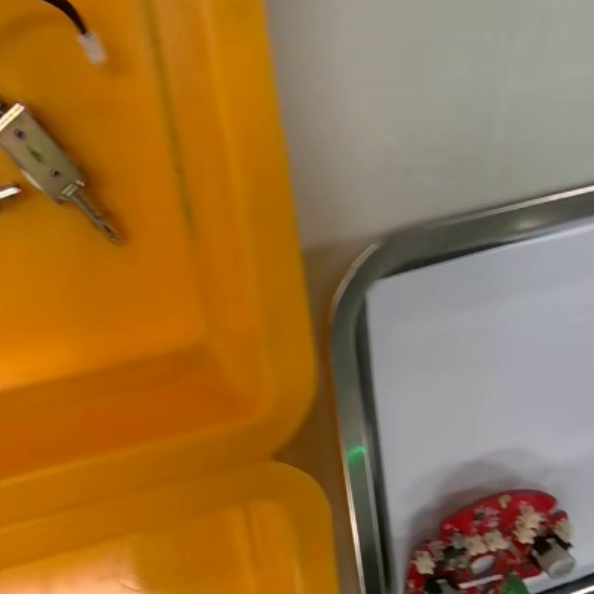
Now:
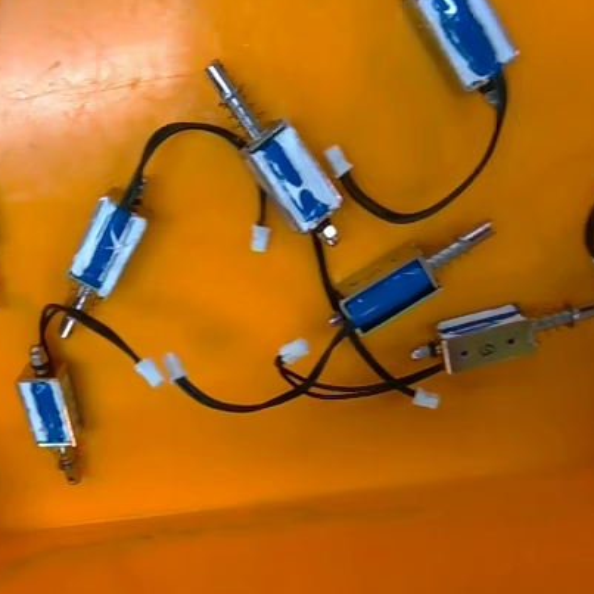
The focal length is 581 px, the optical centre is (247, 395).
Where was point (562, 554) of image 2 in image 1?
[14, 442]
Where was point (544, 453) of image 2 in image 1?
[43, 359]
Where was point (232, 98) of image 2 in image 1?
out of view
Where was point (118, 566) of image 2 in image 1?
out of view
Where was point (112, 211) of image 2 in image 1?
out of view
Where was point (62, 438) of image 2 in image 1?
out of view
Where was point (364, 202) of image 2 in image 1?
out of view
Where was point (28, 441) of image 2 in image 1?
out of view
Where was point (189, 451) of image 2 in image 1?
out of view
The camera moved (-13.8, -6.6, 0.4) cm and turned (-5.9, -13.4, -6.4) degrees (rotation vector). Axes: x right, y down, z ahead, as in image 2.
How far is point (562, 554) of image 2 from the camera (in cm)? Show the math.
In image 1: (14, 442)
Lens distortion: small
With the camera's turn undone = (14, 442) rotated by (5.9, 13.4, 6.4) degrees = (160, 364)
Parallax in x = 160 − 562 = -402 px
Pixels from centre = 160 − 247 = -87 px
Depth = (focal length × move right − pixels from centre × move ahead) / parallax = (581 × (-13.8) − (-87) × 0.4) / (-402) = (-8017.8 − (-34.8)) / (-402) = -7983 / (-402) = 19.9 cm
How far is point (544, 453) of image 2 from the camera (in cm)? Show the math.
In image 1: (43, 359)
Lens distortion: small
With the camera's turn undone = (43, 359) rotated by (5.9, 13.4, 6.4) degrees = (193, 287)
Parallax in x = 193 − 544 = -351 px
Pixels from centre = 193 − 247 = -54 px
Depth = (focal length × move right − pixels from centre × move ahead) / parallax = (581 × (-13.8) − (-54) × 0.4) / (-351) = (-8017.8 − (-21.6)) / (-351) = -7996.2 / (-351) = 22.8 cm
